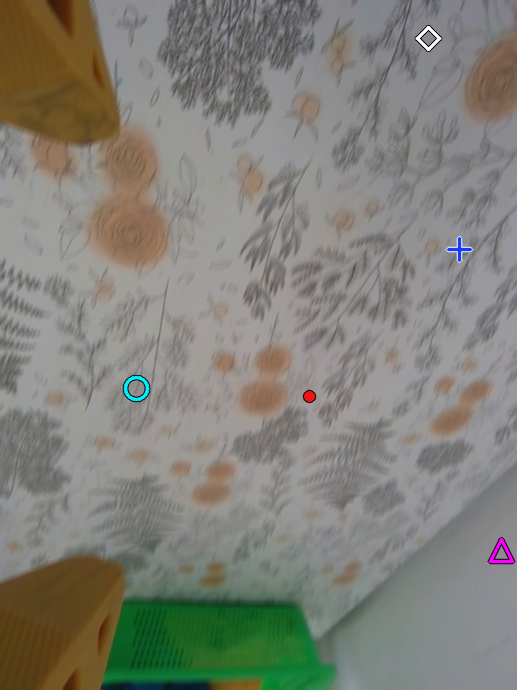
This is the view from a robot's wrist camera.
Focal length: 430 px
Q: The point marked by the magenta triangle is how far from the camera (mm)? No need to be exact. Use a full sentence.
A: The estimated depth of the point marked by the magenta triangle from the camera is 522 mm.
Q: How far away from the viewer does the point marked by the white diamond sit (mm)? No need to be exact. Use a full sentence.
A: The camera sees the point marked by the white diamond at a depth of 208 mm.
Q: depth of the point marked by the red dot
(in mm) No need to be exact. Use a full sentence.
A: The distance from the camera to the point marked by the red dot is 363 mm.
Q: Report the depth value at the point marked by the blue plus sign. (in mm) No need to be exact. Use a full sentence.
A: The scene depth at the point marked by the blue plus sign is 288 mm.
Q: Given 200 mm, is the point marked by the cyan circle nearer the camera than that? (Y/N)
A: N.
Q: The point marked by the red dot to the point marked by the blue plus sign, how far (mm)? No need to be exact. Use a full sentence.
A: A straight line from the point marked by the red dot to the point marked by the blue plus sign would be 163 mm long.
